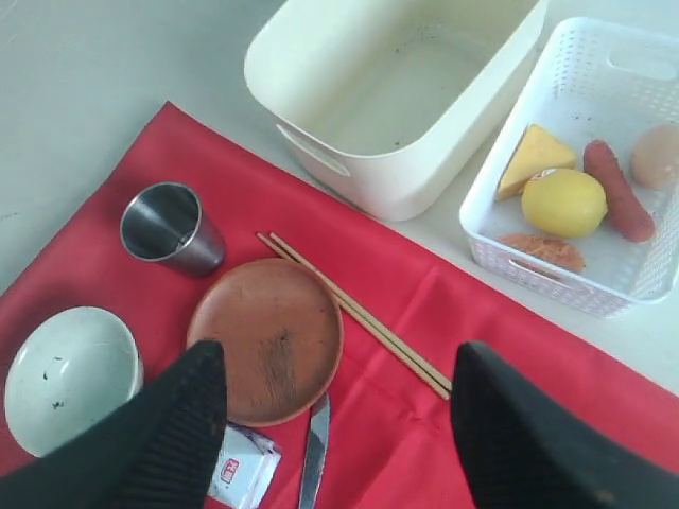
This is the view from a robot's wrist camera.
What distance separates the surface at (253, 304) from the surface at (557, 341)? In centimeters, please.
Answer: 26.6 cm.
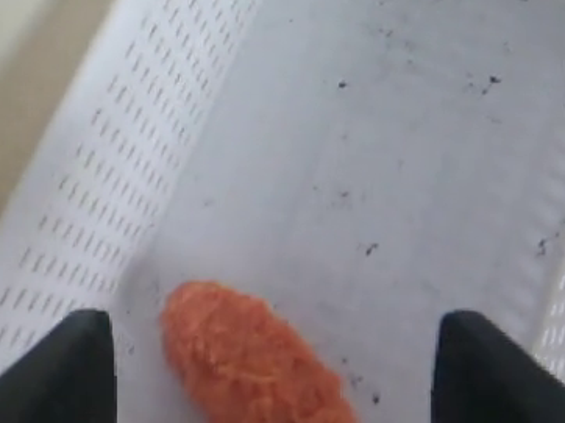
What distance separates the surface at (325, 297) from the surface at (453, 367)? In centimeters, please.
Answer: 14.3 cm.
